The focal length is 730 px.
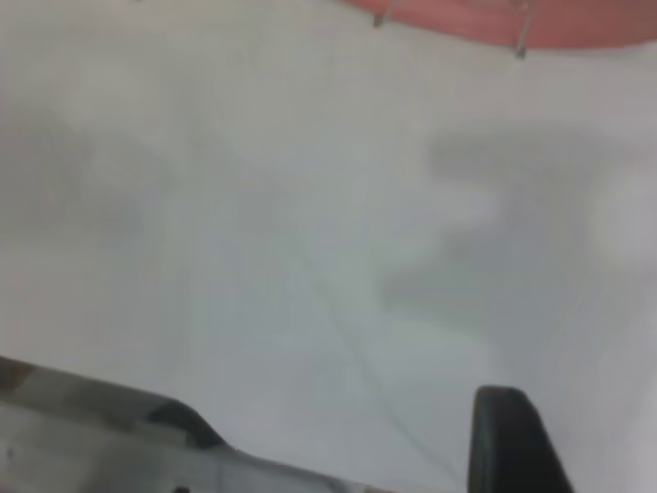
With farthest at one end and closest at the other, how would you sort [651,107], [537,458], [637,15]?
1. [651,107]
2. [637,15]
3. [537,458]

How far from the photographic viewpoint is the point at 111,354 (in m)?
0.475

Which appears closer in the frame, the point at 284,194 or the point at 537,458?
the point at 537,458

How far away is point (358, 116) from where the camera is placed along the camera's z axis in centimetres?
44.1

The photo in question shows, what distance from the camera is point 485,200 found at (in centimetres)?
44.1

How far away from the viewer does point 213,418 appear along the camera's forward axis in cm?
47.4

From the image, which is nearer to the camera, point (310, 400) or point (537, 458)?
point (537, 458)

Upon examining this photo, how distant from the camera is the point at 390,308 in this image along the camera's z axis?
455 millimetres

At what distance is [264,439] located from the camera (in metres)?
0.473

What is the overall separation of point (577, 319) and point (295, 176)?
189 mm

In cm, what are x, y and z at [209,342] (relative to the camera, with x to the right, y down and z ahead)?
(-7.6, 6.1, 46.8)

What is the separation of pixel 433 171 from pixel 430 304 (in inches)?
3.20

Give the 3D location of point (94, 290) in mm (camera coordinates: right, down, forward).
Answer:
(-150, 28, 470)

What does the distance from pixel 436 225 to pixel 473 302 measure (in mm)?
52

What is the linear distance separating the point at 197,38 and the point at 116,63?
53 mm

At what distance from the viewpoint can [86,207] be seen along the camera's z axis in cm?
46.4

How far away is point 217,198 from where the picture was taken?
0.455 m

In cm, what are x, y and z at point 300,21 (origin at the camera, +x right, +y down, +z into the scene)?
(-1.6, -13.2, 43.6)

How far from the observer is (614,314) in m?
0.444

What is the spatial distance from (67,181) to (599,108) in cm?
32.3

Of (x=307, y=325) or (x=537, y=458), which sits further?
(x=307, y=325)

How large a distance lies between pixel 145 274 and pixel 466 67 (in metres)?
0.233

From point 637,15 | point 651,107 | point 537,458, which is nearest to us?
point 537,458
